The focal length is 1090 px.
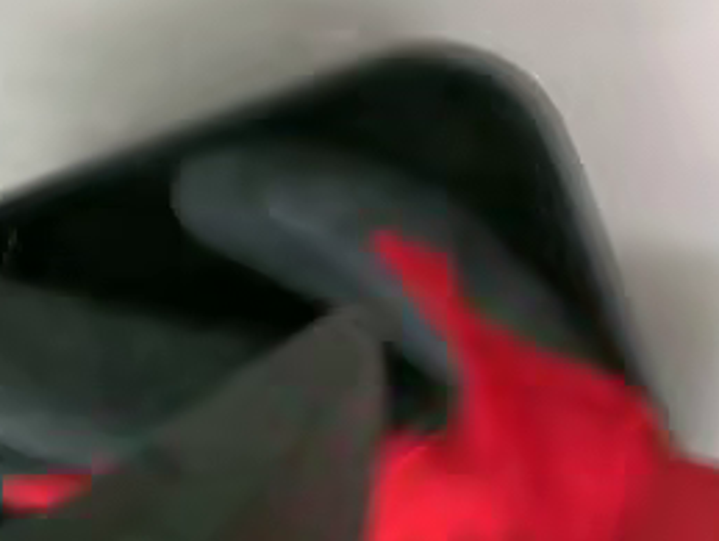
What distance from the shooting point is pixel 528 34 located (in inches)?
10.20

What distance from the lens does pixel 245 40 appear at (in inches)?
10.31

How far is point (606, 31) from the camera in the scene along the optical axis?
0.849 ft

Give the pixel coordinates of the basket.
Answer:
(489, 137)

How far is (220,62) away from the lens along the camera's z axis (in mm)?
264

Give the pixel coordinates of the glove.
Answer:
(503, 528)

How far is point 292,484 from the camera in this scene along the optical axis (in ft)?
0.24

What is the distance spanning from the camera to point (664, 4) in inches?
10.13

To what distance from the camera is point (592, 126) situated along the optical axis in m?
0.27

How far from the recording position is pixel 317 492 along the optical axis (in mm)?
79

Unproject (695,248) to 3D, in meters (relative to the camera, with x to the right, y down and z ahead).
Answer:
(0.086, -0.006, 0.273)
